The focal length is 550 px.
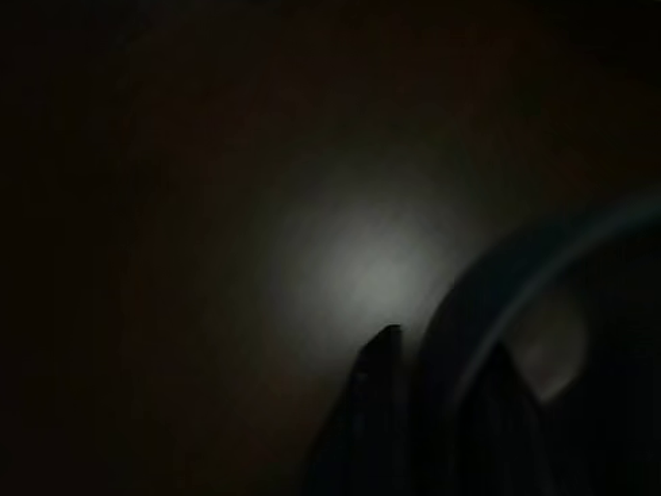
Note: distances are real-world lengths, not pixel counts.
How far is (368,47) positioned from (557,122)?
67mm

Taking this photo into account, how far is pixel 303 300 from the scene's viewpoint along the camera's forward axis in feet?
0.603

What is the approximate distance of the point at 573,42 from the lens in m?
0.177

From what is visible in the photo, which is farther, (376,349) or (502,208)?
(502,208)

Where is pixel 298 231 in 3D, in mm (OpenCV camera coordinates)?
(-11, -5, 186)

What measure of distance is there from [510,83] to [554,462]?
0.143 metres

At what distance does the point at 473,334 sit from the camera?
0.076 metres

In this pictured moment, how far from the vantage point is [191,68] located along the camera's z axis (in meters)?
0.191

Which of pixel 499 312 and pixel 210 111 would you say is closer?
pixel 499 312

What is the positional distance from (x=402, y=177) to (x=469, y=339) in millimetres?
113

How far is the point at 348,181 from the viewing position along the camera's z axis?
0.186m

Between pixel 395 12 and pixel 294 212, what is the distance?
75 mm

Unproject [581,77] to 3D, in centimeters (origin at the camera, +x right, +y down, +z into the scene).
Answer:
(8.3, -5.6, 17.7)

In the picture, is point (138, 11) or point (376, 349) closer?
point (376, 349)

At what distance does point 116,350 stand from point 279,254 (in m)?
0.060

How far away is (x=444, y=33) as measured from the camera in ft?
0.603

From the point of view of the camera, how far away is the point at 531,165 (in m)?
0.178

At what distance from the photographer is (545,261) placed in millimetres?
73

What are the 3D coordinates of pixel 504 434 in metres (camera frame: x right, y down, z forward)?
(0.023, 0.024, 0.070)

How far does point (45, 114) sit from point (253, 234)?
81 millimetres

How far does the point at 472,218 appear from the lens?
179mm
